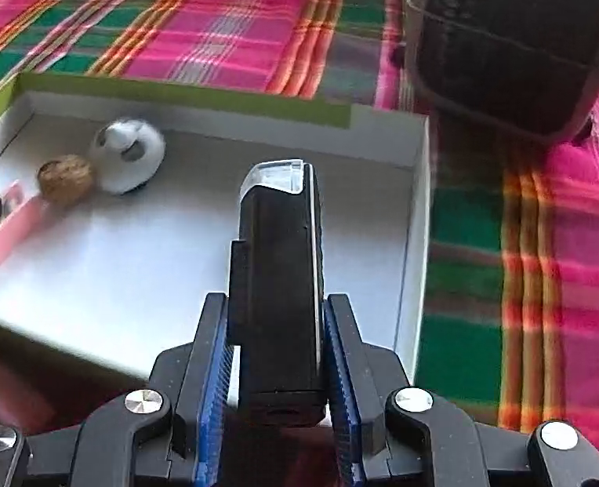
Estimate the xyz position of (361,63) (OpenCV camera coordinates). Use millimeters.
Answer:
(43, -118, 303)

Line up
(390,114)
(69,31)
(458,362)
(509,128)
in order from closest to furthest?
(458,362) < (390,114) < (509,128) < (69,31)

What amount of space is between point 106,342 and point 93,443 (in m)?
0.125

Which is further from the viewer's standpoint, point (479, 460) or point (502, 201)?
point (502, 201)

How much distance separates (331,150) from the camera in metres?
0.243

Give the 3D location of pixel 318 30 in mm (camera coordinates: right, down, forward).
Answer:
(15, -154, 327)

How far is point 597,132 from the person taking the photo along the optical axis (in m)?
0.270

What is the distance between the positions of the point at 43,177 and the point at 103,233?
40 millimetres

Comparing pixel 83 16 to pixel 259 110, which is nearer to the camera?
pixel 259 110

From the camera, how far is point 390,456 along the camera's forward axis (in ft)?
0.245

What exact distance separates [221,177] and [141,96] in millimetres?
64

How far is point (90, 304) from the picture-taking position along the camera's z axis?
19.5 cm

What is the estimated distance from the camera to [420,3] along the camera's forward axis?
22.9 centimetres

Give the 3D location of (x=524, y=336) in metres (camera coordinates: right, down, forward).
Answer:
(0.096, 0.042, 0.190)

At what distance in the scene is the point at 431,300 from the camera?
0.201 m

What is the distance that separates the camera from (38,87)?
248mm

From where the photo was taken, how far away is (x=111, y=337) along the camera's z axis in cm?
18.6

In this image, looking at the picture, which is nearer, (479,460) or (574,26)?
(479,460)

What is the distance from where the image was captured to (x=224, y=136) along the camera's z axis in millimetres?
250

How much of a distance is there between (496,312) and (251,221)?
0.428 ft

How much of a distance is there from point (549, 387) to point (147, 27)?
0.352 metres

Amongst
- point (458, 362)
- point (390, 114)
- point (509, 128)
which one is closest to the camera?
point (458, 362)

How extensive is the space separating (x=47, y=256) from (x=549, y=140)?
268 millimetres
